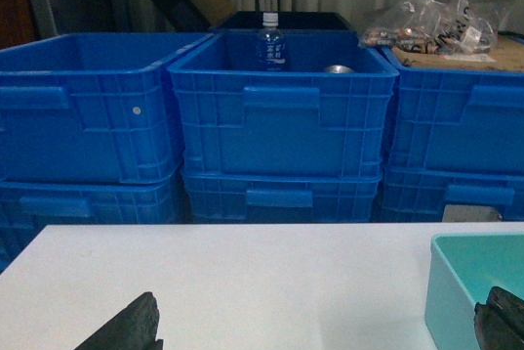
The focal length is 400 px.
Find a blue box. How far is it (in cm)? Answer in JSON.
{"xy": [303, 120], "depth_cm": 55.8}
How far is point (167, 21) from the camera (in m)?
1.316
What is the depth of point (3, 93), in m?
0.497
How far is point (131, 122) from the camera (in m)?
0.524
